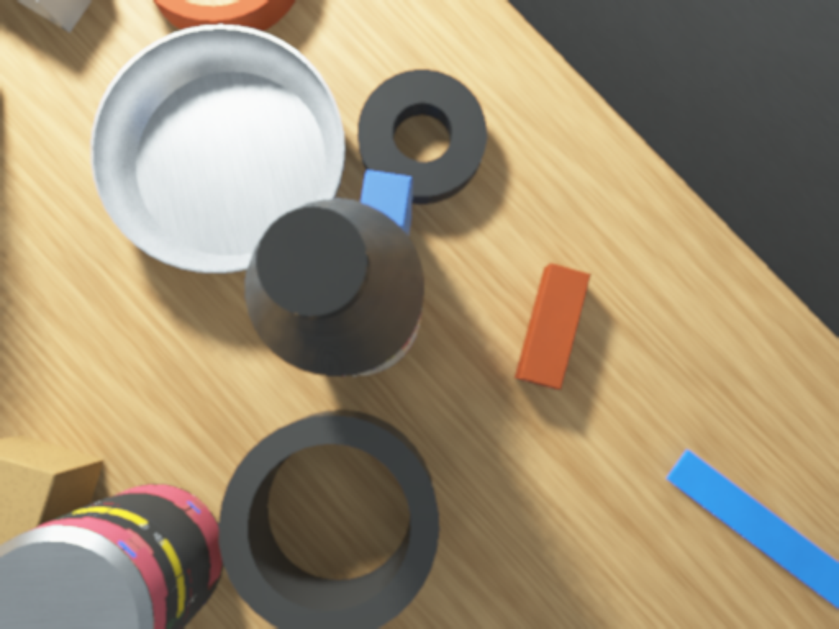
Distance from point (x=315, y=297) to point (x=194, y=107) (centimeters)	24.2 centimeters
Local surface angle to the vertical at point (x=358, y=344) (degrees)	26 degrees
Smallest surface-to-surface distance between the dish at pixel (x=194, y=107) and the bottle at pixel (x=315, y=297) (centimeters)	1.4 centimeters
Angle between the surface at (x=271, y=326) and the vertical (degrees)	26 degrees
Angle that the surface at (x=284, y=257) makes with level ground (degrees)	0 degrees
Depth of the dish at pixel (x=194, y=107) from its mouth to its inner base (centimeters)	2.6 centimeters
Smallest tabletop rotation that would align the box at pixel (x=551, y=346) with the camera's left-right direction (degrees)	74 degrees
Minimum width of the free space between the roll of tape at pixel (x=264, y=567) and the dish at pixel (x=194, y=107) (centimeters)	7.9 centimeters
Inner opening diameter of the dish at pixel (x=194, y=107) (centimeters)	12.5 centimeters
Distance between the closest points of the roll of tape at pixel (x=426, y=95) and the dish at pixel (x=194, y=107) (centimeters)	0.8 centimeters
